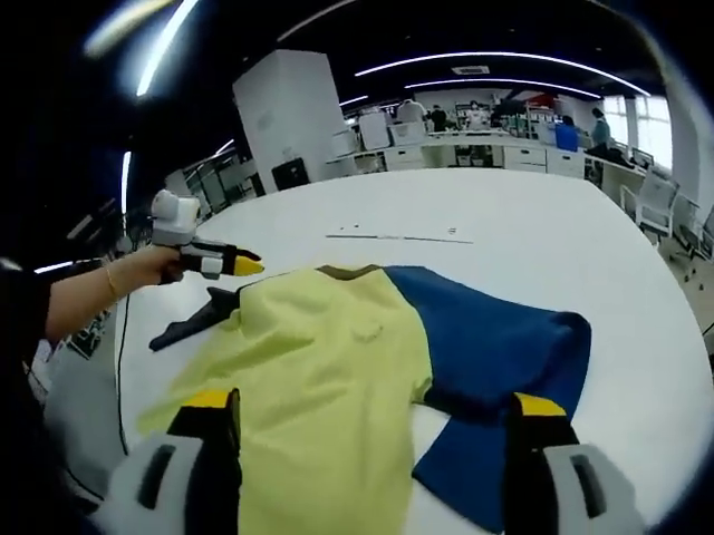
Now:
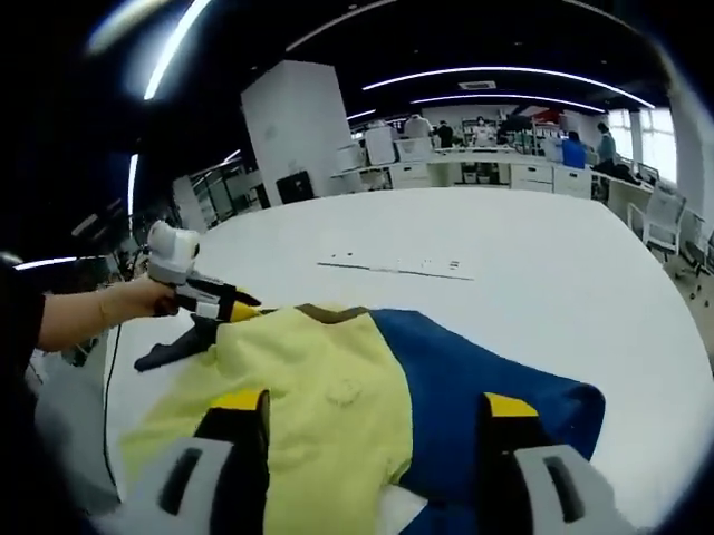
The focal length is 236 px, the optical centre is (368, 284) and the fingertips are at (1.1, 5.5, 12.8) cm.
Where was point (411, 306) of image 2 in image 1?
[417, 263]
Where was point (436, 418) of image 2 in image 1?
[449, 346]
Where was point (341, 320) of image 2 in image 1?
[357, 276]
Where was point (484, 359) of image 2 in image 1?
[484, 301]
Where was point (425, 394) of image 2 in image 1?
[438, 327]
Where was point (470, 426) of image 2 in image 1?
[479, 350]
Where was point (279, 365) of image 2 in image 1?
[302, 316]
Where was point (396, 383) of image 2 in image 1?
[412, 321]
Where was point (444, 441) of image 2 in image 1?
[460, 364]
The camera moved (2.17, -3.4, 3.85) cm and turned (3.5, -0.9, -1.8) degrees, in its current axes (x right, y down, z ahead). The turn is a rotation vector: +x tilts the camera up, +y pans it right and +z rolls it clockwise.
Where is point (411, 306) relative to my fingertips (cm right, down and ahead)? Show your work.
In image 1: (417, 263)
Lens distortion: small
With the camera's turn undone = (417, 263) rotated by (-3.5, 0.9, 1.8) degrees = (421, 279)
Shift in y = 279 − 306 = -27 px
Pixels from centre = 279 − 284 = -5 px
Depth = (focal length × move down − pixels from centre × move ahead) ÷ shift = (236 × (-3.4) − (-5) × 3.85) ÷ (-27) = (-802.4 − (-19.25)) ÷ (-27) = -783.15 ÷ (-27) = 29.0 cm
Right of the camera = (x − centre x) × depth ÷ focal length = (411 − 368) × 29.0 ÷ 236 = 5.3 cm
Down from the camera = (y − centre y) × depth ÷ focal length = (306 − 284) × 29.0 ÷ 236 = 2.7 cm
Offset = (right, down, depth) − fingertips = (5.3, 2.7, 29.0) − (1.1, 5.5, 12.8) = (4.2, -2.8, 16.2) cm
Would the fingertips close on that exact spot? no
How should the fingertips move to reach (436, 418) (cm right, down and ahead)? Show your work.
In image 1: (449, 346)
Lens distortion: too large to triangulate
Estimated depth ≈ 15.6 cm
Right of the camera ≈ 5.3 cm
Down from the camera ≈ 10.4 cm
Offset = (right, down, depth) − fingertips = (5.3, 10.4, 15.6) − (1.1, 5.5, 12.8) = (4.2, 4.9, 2.8) cm
Would the fingertips close on that exact spot? no
